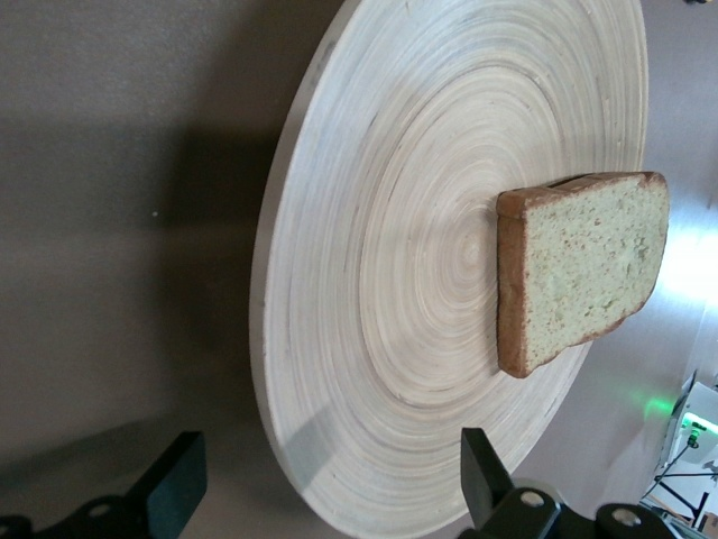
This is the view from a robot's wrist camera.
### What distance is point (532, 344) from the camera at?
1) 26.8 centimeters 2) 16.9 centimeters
1)

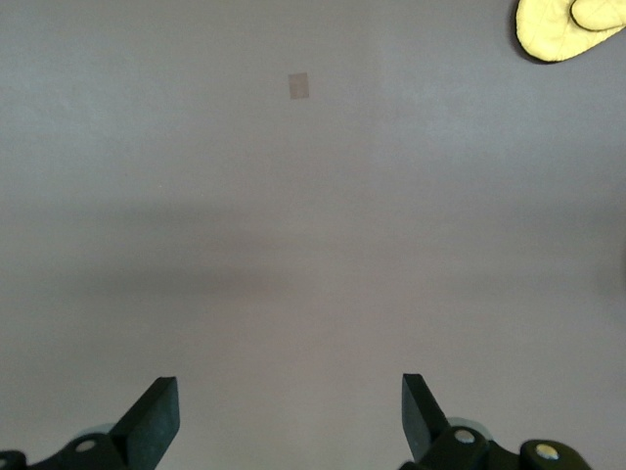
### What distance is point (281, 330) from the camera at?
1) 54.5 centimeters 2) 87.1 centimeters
1)

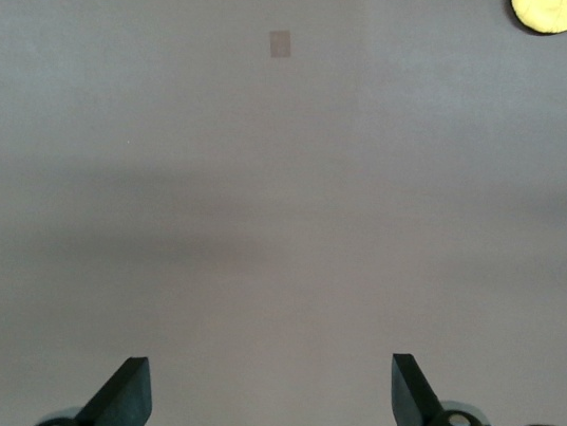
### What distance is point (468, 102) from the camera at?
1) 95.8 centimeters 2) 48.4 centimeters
2)

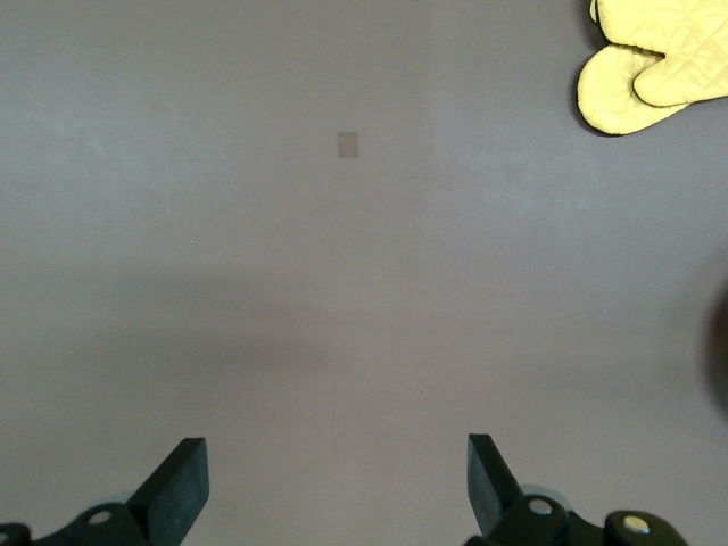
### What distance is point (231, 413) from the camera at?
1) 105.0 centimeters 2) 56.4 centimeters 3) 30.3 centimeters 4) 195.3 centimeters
2)

